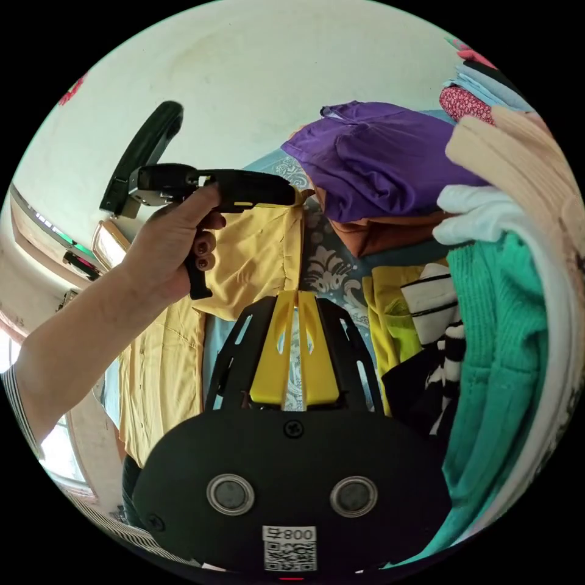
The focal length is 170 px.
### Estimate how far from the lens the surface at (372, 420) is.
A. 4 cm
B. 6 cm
A

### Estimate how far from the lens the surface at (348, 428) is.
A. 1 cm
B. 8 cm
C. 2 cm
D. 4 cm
D

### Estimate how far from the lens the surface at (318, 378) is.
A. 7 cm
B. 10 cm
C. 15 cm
A

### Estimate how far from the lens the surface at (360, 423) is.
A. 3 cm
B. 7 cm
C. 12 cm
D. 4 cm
D

